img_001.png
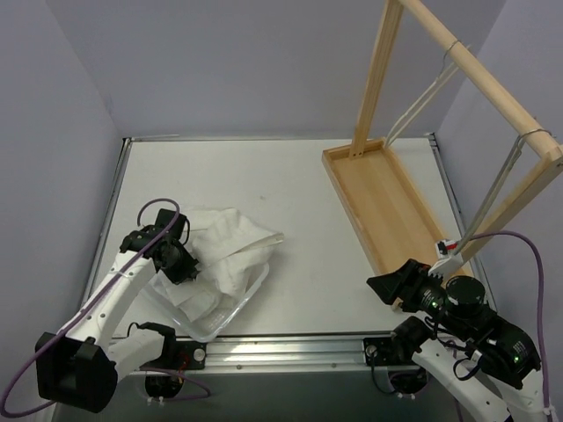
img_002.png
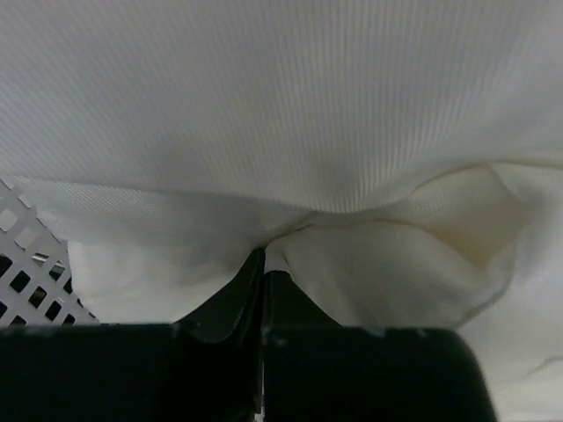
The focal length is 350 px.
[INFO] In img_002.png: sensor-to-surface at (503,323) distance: 0.117 m
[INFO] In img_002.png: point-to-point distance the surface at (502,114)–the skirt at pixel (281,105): 0.058 m
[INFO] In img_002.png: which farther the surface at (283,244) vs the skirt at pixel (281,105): the surface at (283,244)
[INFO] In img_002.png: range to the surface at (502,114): 0.089 m
